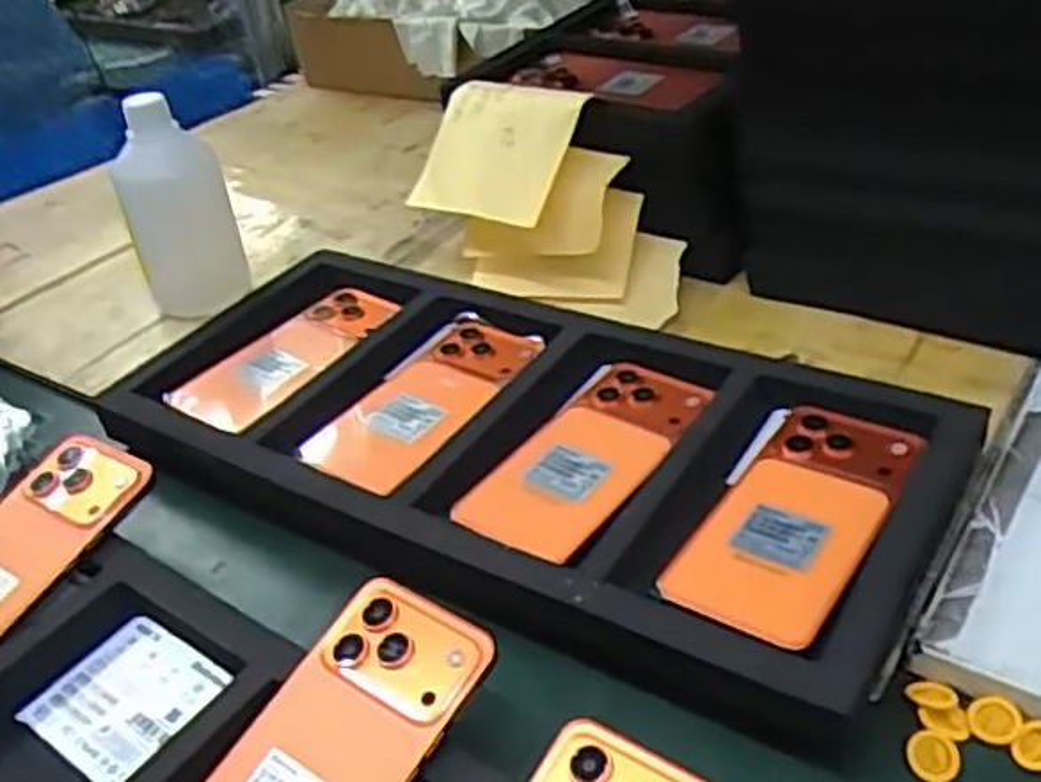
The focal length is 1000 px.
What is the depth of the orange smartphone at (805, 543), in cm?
48.7
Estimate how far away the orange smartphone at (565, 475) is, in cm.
54.7
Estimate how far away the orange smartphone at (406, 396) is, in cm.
62.2
